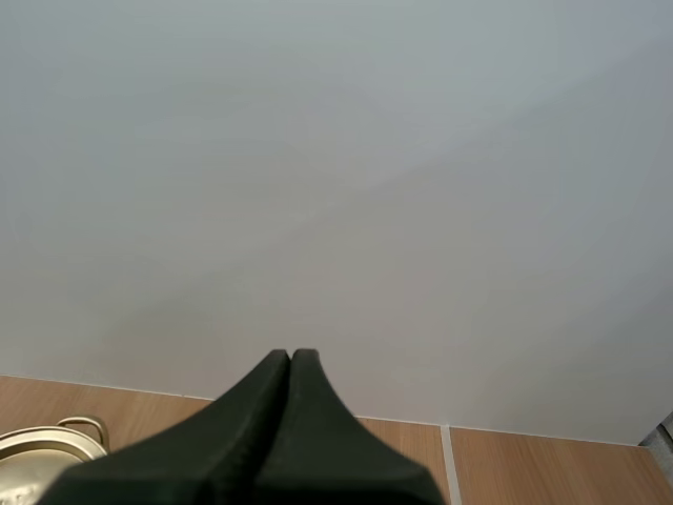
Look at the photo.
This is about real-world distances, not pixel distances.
[INFO] distance between the spot at (503, 356) and the spot at (550, 395): 0.10 metres
[INFO] distance between the spot at (153, 302) and the spot at (516, 79): 0.40 metres
[INFO] distance between the spot at (441, 87) and the spot at (256, 36): 0.13 metres
[INFO] camera depth of the spot at (22, 236): 0.39 metres
[INFO] viewer distance to the spot at (441, 87): 0.28 metres
[INFO] camera range to the spot at (256, 36): 0.27 metres
[INFO] lens-to-spot at (153, 302) distance: 0.44 metres
[INFO] the spot at (516, 79) camera range: 0.27 metres
